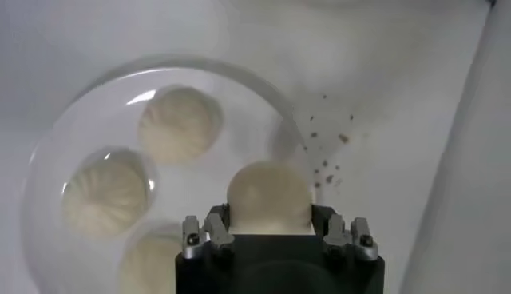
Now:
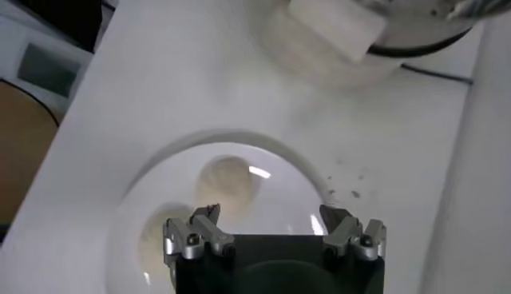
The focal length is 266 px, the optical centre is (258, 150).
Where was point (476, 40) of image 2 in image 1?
out of view
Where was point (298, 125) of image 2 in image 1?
[270, 50]
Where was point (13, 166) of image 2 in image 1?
out of view
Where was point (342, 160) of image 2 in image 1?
[327, 95]
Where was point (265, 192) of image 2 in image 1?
[229, 132]
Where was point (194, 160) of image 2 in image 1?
[133, 91]
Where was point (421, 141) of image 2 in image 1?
[424, 70]
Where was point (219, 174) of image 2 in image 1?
[168, 110]
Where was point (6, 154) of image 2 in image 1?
out of view
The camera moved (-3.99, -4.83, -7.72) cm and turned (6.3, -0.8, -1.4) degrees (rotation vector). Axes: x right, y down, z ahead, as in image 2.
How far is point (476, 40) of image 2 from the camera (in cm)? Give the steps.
Same point in image 1: out of view, so can't triangulate
Depth by eye ≈ 48.5 cm
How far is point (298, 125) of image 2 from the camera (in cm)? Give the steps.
Same point in image 1: (270, 50)
Lens distortion: small
Without the rotation = (270, 50) rotated by (-6.3, 0.8, 1.4) degrees = (275, 82)
Disparity in y = 82 - 125 = -43 px
Pixels from centre = 82 - 150 = -68 px
Depth = (focal length × move down - pixels from centre × move ahead) / disparity = (266 × (-4.83) - (-68) × (-7.72)) / (-43) = (-1284.78 - 524.96) / (-43) = -1809.74 / (-43) = 42.1 cm
